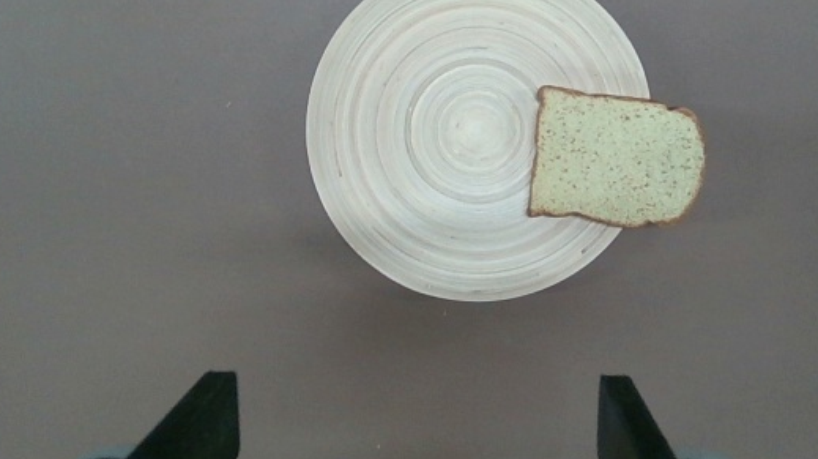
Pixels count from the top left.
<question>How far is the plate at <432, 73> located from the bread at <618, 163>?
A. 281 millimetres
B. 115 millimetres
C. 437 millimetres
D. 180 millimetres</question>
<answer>D.</answer>
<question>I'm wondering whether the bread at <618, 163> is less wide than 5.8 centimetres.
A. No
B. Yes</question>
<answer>A.</answer>
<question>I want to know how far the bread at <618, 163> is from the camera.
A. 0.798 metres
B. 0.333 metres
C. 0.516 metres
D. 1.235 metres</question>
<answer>C.</answer>
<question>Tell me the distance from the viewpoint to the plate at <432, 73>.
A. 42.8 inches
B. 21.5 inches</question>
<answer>B.</answer>
